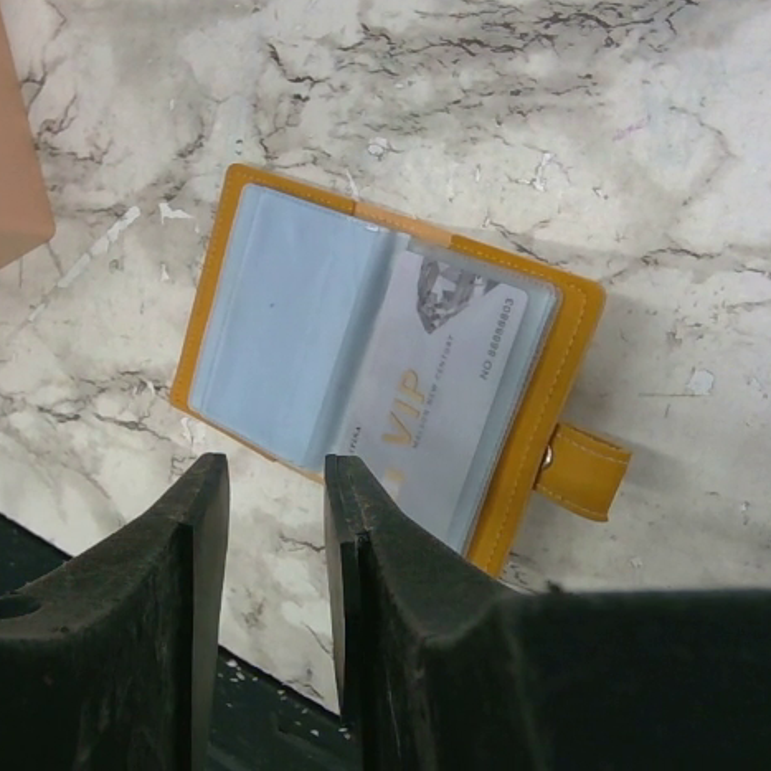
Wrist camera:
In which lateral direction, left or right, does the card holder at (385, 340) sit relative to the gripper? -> Right!
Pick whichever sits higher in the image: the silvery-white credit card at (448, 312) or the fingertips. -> In the image, the silvery-white credit card at (448, 312) appears higher than the fingertips.
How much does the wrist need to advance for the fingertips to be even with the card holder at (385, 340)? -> Around 8.3 centimeters to go.
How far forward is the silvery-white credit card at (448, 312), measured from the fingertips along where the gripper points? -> About 7.7 centimeters along the axis.
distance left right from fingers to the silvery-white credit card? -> Around 5.0 centimeters to the right.
